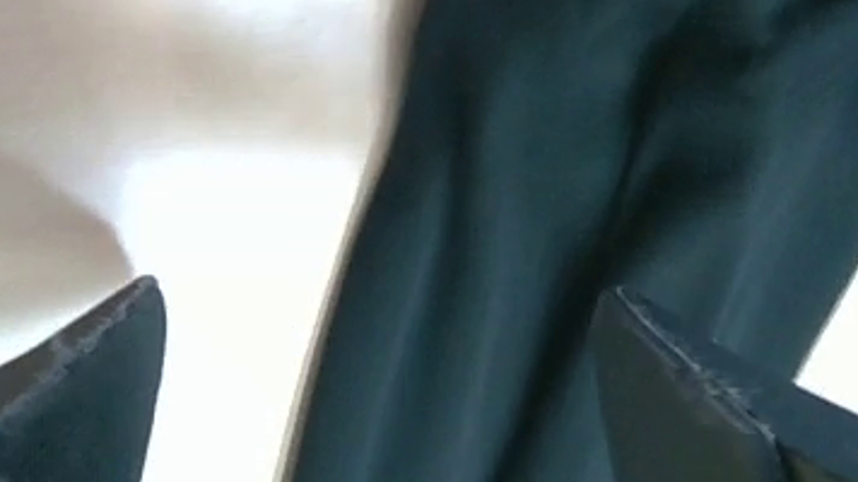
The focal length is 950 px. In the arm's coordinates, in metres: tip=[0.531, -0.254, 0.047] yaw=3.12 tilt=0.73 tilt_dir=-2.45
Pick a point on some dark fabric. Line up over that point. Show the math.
Dark fabric: pixel (671, 66)
Spot straight below the gripper: (308, 234)
Gap right in the image ~ 0.087 m
Gap up in the image ~ 0.017 m
Image right, in the arm's axes = (cos(yaw), sin(yaw)) = (cos(3.12), sin(3.12)) = (-1.000, 0.022)
Image up, in the arm's axes = (-sin(yaw), cos(yaw)) = (-0.022, -1.000)
Move = gap right * image right + gap up * image up = 0.087 * (-1.000, 0.022) + 0.017 * (-0.022, -1.000) = (-0.087, -0.015) m
Target = tip + move = (0.531, -0.254) + (-0.087, -0.015) = (0.444, -0.269) m
Length of the move = sqrt((-0.087)**2 + (-0.015)**2) = 0.088 m
Lined up before moving (within 0.02 m)? 0.088 >= 0.02, so no
